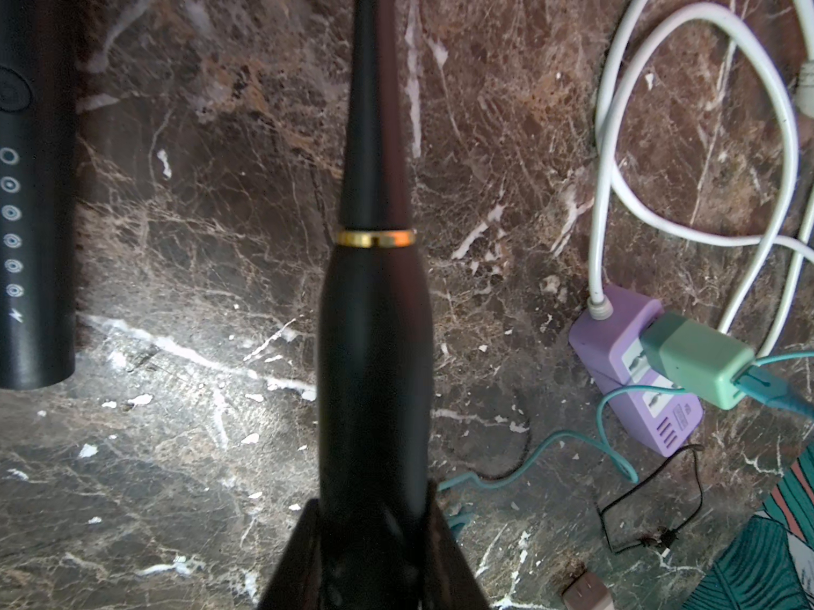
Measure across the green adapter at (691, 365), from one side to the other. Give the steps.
True size ≈ 3.8 cm
Edges: (682, 387), (710, 327)
Size in the image = sqrt((710 - 682)^2 + (387 - 327)^2) = 66 px
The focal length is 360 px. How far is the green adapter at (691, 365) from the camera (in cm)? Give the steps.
Depth = focal length * true size / size in the image = 360 * 3.8 / 66 = 20.7 cm
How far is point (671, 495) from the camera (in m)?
0.408
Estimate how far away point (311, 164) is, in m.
0.158
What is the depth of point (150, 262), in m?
0.146
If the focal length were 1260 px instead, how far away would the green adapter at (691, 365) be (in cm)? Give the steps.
Depth = focal length * true size / size in the image = 1260 * 3.8 / 66 = 72.5 cm
